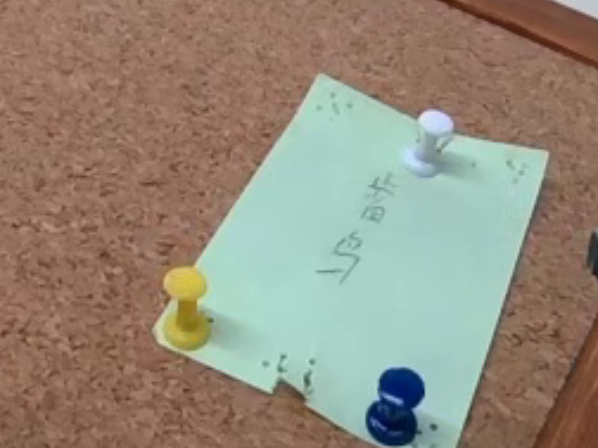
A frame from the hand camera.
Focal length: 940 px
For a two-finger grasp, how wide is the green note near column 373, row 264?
Approximately 5.0 cm.

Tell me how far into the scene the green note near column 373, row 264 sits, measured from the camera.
Approximately 16.5 cm.

